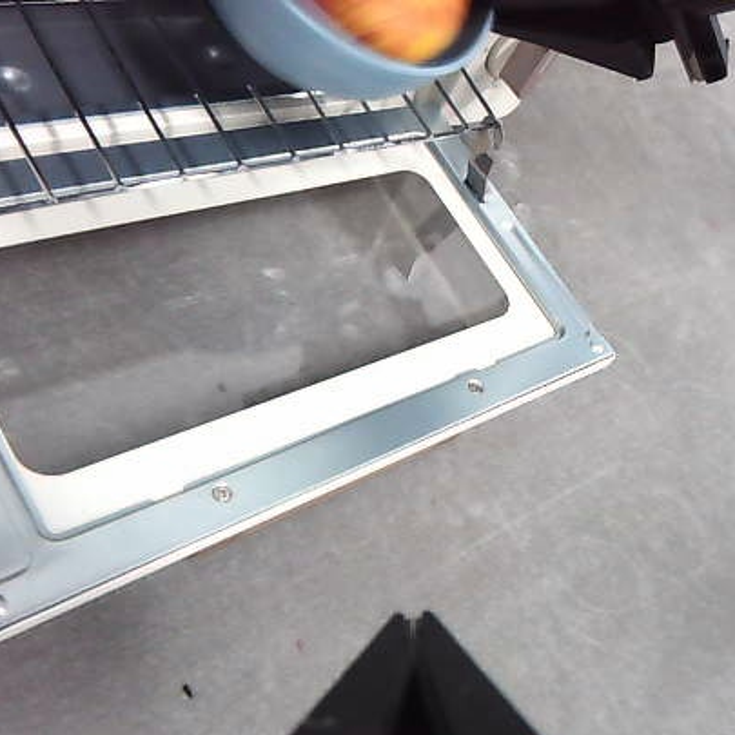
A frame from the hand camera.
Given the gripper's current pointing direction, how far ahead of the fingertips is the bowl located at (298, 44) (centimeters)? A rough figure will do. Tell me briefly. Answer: Approx. 24 cm.
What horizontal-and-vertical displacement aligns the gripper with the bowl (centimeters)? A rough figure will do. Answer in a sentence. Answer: Jog 5 cm left and 10 cm up.
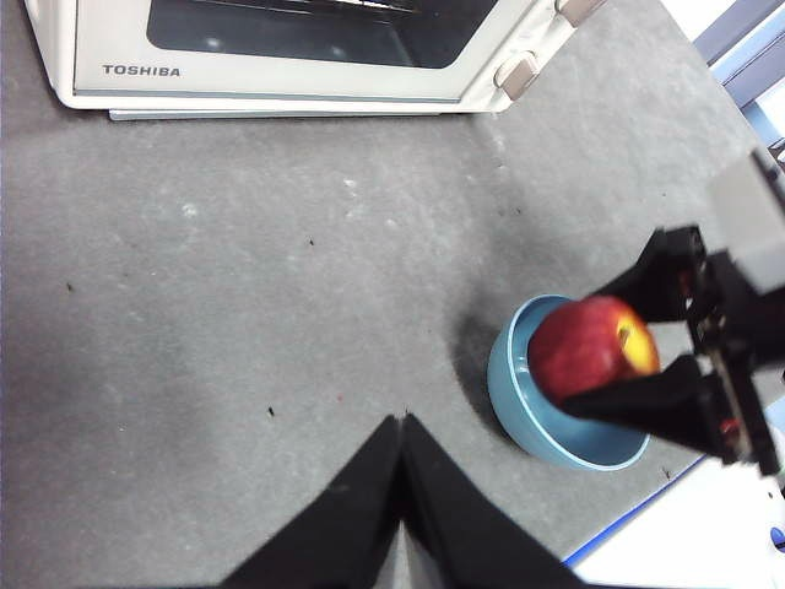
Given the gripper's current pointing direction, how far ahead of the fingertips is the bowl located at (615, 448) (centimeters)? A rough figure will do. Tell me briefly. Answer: Approx. 21 cm.
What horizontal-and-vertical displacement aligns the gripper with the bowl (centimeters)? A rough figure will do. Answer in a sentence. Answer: Jog 14 cm right and 15 cm down.
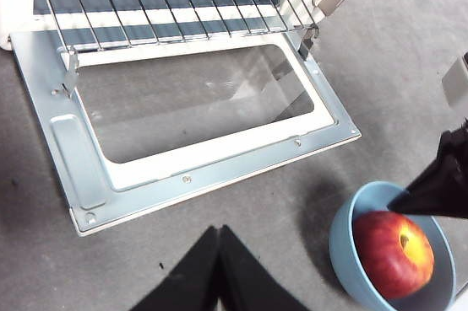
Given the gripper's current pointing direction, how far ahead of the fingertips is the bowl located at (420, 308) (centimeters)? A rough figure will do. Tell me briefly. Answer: Approx. 15 cm.
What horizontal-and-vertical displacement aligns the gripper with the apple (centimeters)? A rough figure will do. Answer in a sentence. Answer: Jog 14 cm right and 12 cm down.
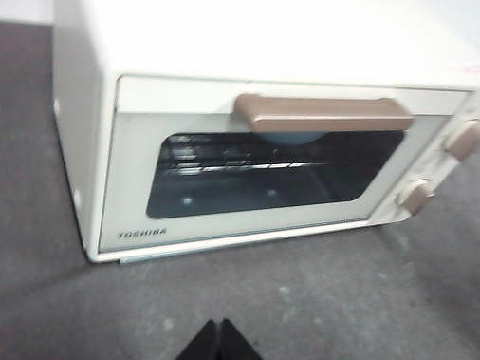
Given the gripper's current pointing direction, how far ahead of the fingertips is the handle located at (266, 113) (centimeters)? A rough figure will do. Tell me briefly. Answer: Approx. 17 cm.
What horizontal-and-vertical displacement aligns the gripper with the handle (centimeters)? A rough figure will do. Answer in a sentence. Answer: Jog 3 cm right and 4 cm up.
